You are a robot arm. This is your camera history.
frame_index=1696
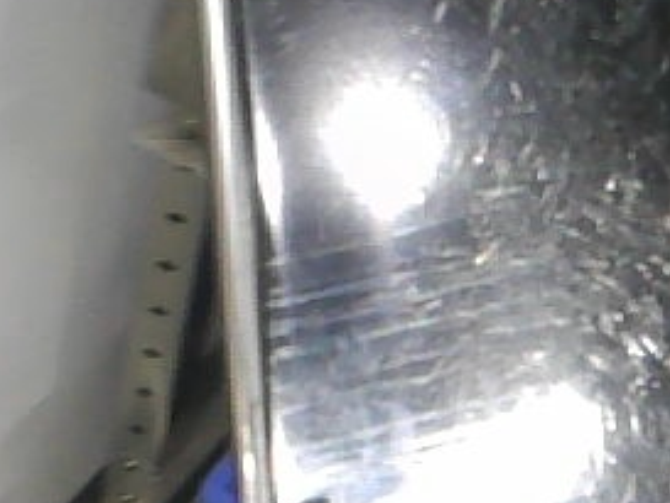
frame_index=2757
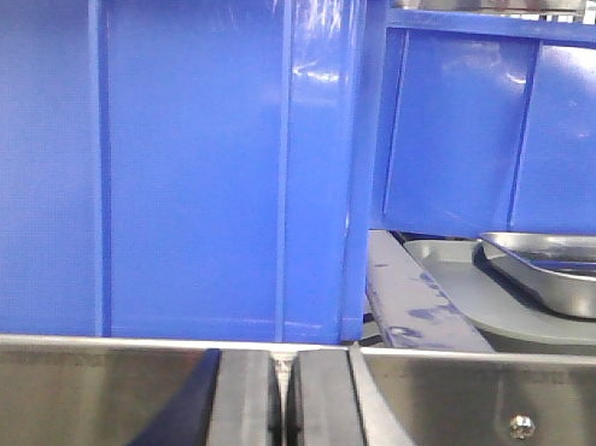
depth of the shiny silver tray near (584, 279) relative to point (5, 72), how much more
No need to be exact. 6 in
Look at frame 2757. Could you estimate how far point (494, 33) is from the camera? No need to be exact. 19 in
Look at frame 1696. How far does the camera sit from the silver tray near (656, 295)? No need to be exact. 7 in
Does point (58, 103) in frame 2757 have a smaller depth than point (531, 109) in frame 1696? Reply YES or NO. NO
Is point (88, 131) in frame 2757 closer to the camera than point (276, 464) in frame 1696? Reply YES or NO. NO
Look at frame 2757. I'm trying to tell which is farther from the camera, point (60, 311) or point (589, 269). Point (589, 269)
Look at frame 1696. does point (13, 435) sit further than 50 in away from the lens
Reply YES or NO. NO
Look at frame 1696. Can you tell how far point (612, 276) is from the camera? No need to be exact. 7 in
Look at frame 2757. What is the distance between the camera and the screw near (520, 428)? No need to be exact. 9 in
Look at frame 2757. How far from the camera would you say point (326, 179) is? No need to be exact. 9 in
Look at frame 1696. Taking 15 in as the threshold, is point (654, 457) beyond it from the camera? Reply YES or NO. NO
